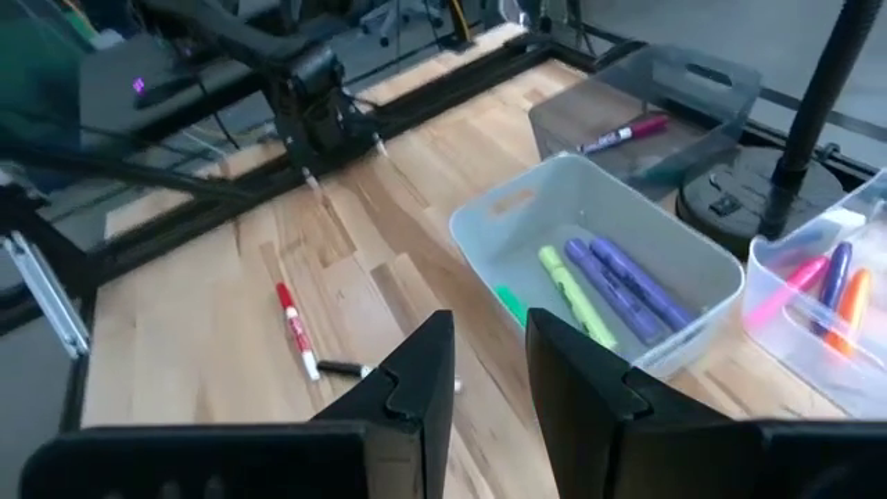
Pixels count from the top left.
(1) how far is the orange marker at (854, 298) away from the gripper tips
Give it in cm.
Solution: About 36.0 centimetres.
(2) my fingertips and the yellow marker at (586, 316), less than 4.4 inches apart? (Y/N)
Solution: N.
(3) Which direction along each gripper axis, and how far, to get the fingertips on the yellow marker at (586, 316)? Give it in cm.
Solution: Right by 9.9 centimetres; down by 12.2 centimetres; forward by 22.5 centimetres.
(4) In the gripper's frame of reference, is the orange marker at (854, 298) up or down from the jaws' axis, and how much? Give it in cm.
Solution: Down by 9.3 centimetres.
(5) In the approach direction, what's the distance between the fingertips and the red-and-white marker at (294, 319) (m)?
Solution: About 0.300 metres.
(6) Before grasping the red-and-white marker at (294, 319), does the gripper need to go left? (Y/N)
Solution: Y.
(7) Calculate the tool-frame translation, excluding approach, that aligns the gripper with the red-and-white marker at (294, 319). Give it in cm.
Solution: Left by 16.8 centimetres; down by 16.8 centimetres.
